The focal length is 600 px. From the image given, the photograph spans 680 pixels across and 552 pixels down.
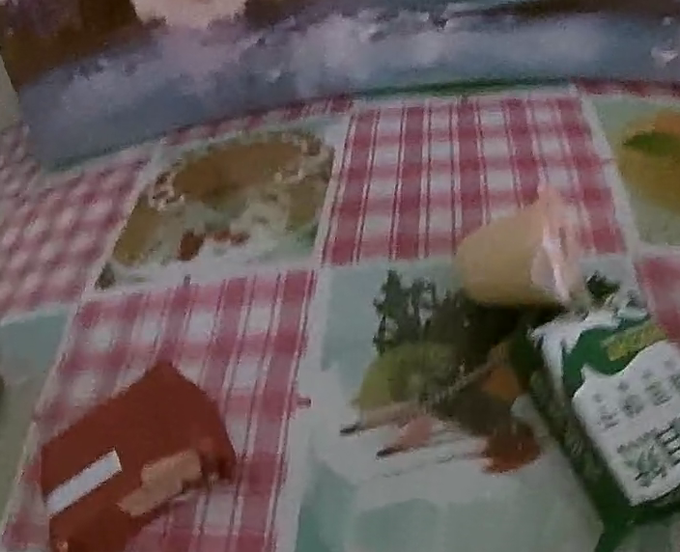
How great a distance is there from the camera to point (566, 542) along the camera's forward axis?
0.474ft

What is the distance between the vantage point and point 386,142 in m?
0.29

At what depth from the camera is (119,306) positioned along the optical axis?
0.26 meters

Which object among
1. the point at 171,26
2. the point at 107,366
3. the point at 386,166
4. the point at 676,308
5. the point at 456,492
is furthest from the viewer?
the point at 171,26

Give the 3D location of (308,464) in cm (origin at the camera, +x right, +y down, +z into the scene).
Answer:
(-1.0, 6.0, 18.3)

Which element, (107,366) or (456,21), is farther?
(456,21)

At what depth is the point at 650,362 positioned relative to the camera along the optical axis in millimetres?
151

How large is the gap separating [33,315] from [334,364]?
0.17 metres

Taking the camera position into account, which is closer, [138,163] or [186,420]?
[186,420]

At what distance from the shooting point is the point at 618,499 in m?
0.13

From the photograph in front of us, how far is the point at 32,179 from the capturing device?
1.316 feet

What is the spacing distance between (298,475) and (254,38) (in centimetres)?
25.4

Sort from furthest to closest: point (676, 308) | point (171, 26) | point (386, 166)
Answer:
point (171, 26), point (386, 166), point (676, 308)

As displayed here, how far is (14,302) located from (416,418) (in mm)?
237

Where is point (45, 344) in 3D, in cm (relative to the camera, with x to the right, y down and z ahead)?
(-14.3, 2.6, 26.3)

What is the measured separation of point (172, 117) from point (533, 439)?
11.72 inches

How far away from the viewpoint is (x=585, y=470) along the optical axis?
150mm

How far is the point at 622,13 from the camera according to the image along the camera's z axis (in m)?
0.28

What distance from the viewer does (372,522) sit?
0.16 m

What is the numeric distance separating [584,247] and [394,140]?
11.6 centimetres

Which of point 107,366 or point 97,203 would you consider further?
point 97,203

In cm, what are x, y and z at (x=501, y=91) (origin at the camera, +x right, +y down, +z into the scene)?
(8.5, -10.6, 31.0)
